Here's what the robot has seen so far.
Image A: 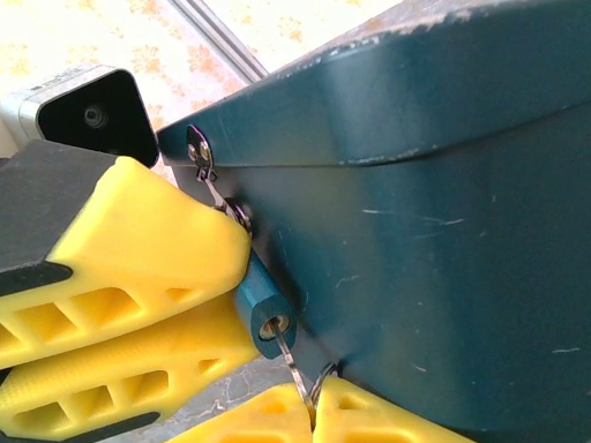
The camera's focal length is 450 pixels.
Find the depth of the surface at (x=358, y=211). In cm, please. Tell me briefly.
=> Roughly 7.1 centimeters.
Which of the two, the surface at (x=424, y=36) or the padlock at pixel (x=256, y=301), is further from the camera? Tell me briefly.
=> Probably the padlock at pixel (x=256, y=301).
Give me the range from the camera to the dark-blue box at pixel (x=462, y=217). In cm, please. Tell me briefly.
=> Depth: 6.4 centimeters.
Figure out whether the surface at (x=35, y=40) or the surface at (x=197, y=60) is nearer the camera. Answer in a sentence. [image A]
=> That would be the surface at (x=35, y=40).
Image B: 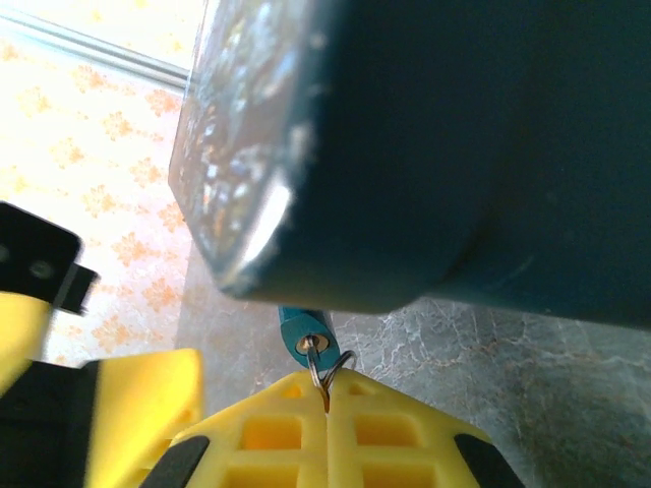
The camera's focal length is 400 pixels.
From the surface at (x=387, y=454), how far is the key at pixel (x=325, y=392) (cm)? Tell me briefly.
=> Estimated: 2.2 centimeters.
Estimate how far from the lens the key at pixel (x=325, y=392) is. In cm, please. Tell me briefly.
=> Roughly 8.0 centimeters from the viewpoint.
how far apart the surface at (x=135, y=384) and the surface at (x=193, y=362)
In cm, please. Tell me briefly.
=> Straight line: 3.0 centimeters.
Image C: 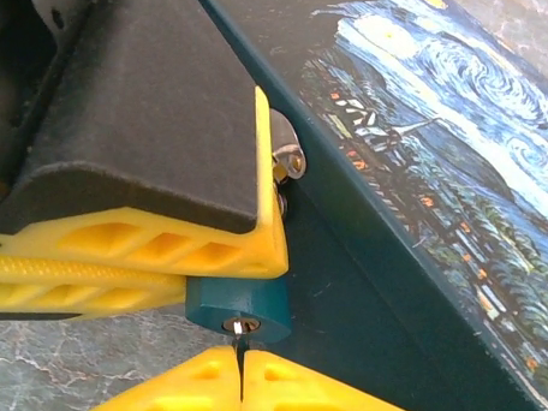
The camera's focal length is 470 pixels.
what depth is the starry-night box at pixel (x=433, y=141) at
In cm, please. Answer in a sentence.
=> The starry-night box at pixel (x=433, y=141) sits about 12.8 centimeters away.
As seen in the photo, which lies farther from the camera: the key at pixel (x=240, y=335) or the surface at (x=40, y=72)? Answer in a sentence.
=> That's the key at pixel (x=240, y=335).
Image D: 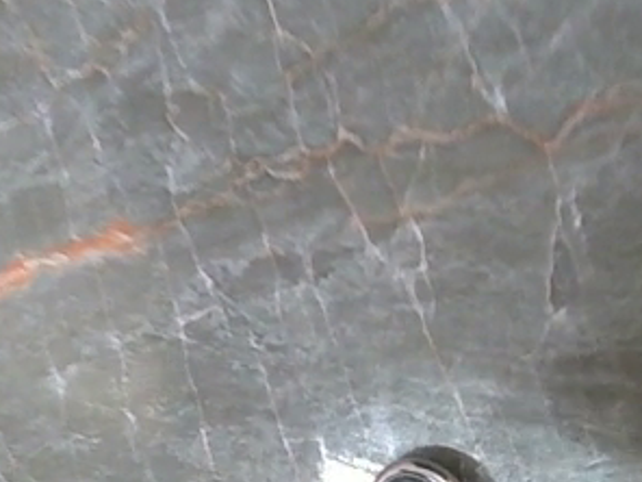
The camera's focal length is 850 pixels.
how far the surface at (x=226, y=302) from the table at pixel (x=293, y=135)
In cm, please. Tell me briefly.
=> Just about 3.3 centimeters.
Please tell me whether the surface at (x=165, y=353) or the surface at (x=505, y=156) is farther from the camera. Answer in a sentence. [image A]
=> The surface at (x=165, y=353) is more distant.
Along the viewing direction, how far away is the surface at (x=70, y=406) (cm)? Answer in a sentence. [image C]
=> I'd say 14.8 centimeters.
